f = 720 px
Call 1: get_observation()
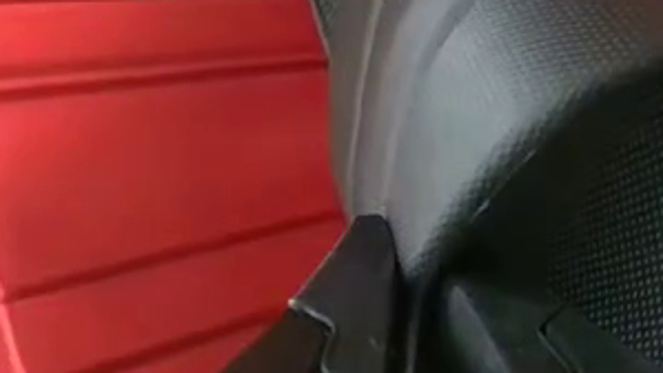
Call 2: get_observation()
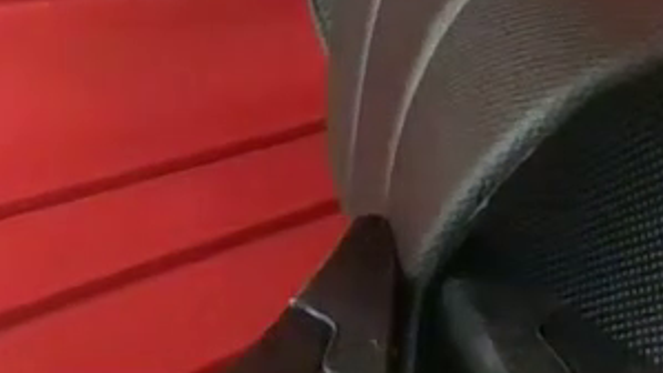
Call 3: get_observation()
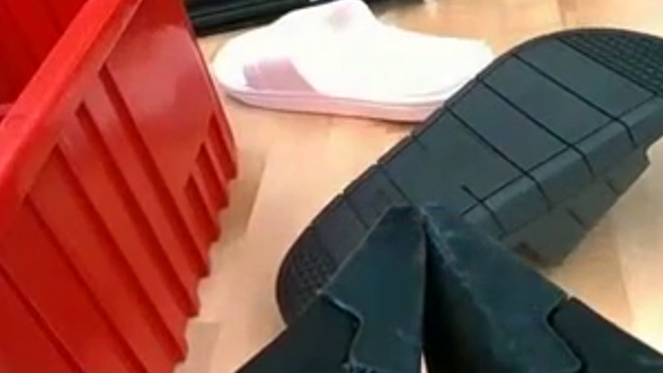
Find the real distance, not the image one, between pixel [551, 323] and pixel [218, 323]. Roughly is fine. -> 40cm
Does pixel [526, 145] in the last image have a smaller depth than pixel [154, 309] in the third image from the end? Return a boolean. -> False
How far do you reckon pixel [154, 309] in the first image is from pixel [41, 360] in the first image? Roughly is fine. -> 3cm
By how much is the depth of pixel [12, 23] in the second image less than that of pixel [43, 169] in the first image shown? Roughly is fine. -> 3cm
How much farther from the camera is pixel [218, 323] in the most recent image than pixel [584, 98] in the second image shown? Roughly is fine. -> 37cm
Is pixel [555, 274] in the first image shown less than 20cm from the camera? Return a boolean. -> True
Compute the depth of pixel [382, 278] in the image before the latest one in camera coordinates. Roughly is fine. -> 8cm
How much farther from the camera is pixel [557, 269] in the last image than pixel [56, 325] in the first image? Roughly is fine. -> 20cm
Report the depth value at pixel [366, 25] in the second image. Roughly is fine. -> 12cm
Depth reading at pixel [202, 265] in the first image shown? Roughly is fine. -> 22cm
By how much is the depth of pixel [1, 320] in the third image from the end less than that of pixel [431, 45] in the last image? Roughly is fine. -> 36cm
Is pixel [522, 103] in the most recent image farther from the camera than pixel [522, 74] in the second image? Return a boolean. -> True
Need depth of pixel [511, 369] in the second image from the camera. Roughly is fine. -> 6cm
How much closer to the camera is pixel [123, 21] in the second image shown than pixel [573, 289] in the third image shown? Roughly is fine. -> 19cm
